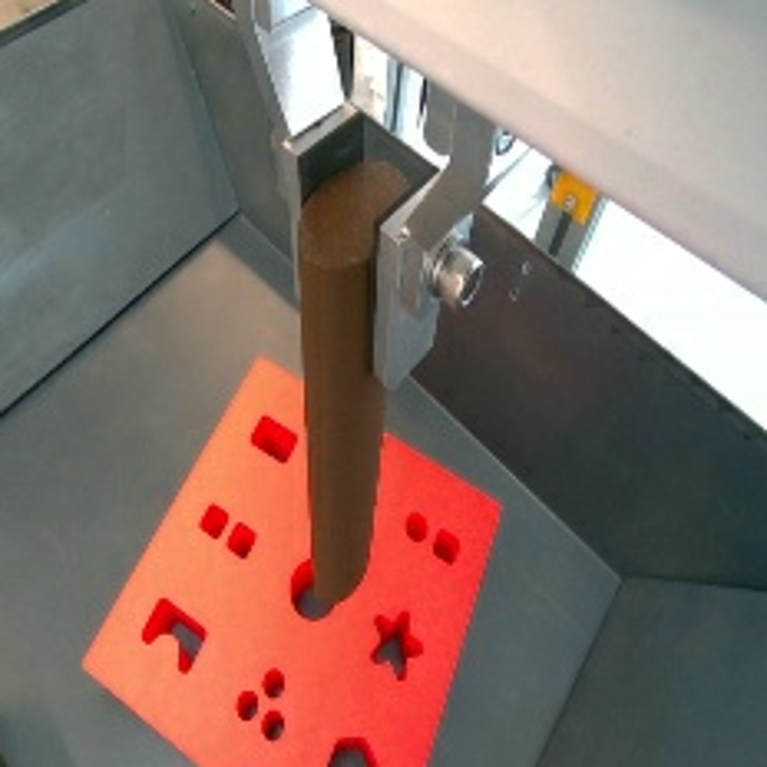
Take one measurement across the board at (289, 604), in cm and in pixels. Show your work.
True span ~ 22.8 cm
Edge pixels: (160, 529), (445, 695)
Span in the image = sqrt((445 - 160)**2 + (695 - 529)**2) = 330 px
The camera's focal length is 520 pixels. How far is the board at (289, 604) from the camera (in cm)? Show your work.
Distance = focal length * true span / span in the image = 520 * 22.8 / 330 = 35.9 cm
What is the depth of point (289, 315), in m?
0.544
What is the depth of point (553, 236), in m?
0.441
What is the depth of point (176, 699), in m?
0.346
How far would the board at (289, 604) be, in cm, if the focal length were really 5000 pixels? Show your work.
Distance = focal length * true span / span in the image = 5000 * 22.8 / 330 = 345.5 cm
